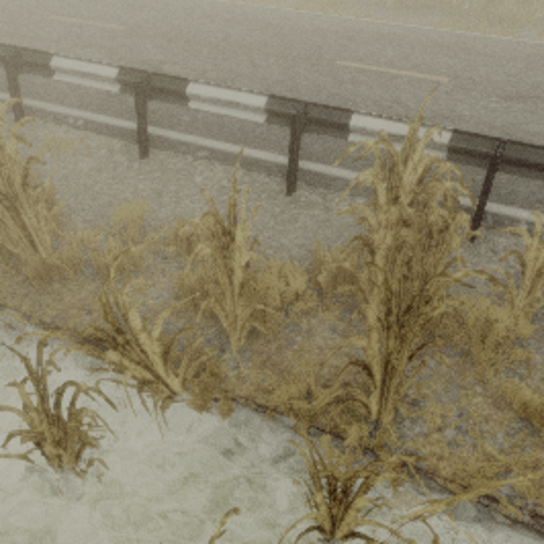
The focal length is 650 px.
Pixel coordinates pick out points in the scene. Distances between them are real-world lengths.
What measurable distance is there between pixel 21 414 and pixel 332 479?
211 centimetres

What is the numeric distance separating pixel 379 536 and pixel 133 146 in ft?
19.7

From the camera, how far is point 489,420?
4704mm

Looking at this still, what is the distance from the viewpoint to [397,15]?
617 inches

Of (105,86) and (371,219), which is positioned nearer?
(371,219)

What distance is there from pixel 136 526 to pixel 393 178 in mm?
3199

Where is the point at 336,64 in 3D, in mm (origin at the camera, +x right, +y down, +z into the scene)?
(926, -3073, 11154)

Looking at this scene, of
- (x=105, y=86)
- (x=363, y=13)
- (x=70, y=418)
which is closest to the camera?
(x=70, y=418)

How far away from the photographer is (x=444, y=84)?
10.4 meters

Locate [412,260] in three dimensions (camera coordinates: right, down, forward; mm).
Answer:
(1019, -34, 5105)

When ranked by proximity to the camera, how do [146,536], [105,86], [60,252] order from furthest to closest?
[105,86], [60,252], [146,536]

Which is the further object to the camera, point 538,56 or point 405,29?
point 405,29

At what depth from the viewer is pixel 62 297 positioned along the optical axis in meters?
5.86

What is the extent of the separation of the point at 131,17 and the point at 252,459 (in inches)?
432

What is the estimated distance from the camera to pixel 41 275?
595 cm

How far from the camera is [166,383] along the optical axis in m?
4.78

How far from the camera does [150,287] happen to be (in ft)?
19.4

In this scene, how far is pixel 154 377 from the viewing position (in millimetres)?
4617

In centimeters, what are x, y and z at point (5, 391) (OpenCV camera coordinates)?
(-238, 107, 553)

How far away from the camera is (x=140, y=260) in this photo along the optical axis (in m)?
6.18

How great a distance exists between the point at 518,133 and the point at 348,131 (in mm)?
2678

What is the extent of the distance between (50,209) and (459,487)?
410 centimetres

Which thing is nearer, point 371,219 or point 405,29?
point 371,219
